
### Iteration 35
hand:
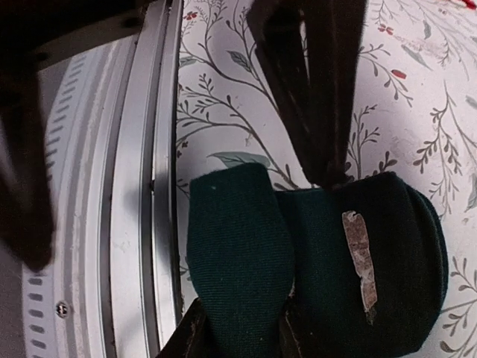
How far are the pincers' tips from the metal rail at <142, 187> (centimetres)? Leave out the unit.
8.7

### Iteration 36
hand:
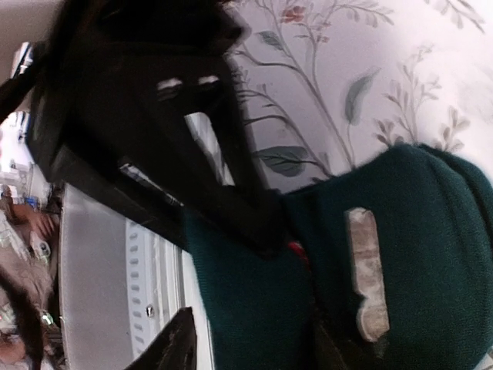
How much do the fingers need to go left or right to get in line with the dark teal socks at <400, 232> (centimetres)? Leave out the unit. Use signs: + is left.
-4.6
